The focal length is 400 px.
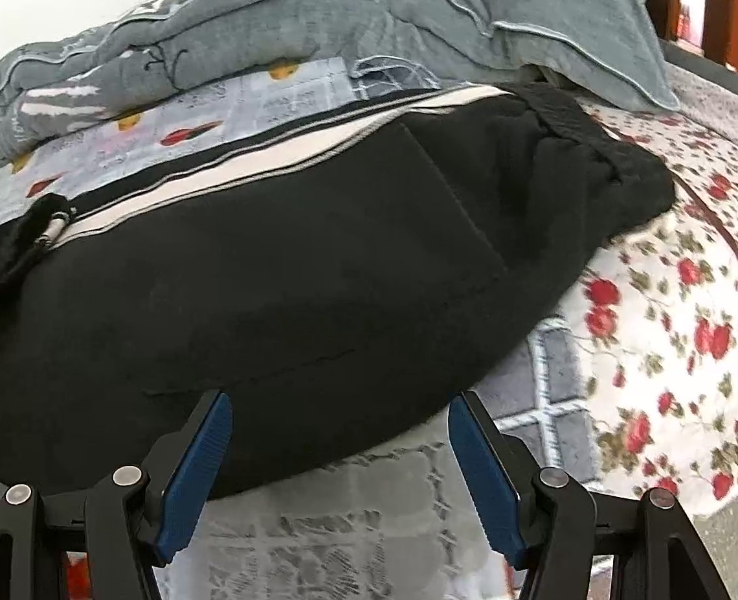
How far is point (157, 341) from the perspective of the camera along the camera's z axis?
170 millimetres

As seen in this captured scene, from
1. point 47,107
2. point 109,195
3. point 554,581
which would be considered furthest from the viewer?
point 47,107

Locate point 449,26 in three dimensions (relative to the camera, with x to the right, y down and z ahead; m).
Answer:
(0.107, -0.337, 0.406)

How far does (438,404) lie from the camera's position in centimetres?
15.6

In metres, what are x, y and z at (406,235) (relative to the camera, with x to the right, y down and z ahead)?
(0.018, -0.030, 0.186)

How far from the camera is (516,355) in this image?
0.538ft

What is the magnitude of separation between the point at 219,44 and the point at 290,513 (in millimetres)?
537

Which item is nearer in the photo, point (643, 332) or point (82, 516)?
point (82, 516)

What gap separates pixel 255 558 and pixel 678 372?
22.0 cm

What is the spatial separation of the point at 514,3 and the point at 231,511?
1.710ft

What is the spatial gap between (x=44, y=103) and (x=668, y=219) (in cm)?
76.9

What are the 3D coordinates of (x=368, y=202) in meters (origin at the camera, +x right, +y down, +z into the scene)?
(0.000, -0.051, 0.207)

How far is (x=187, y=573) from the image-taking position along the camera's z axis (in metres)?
0.127

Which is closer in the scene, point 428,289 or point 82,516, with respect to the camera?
point 82,516

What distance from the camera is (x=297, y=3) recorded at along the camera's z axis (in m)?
0.403

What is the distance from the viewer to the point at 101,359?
168 millimetres

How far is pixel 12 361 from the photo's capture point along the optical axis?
173 millimetres

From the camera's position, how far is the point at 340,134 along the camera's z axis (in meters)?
0.265

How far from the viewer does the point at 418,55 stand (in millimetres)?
432

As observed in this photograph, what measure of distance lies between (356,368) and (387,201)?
9.2cm

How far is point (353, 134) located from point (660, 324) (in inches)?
8.82

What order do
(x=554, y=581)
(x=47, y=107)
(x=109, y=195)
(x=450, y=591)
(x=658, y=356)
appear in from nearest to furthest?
1. (x=554, y=581)
2. (x=450, y=591)
3. (x=658, y=356)
4. (x=109, y=195)
5. (x=47, y=107)

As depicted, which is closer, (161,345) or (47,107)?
(161,345)
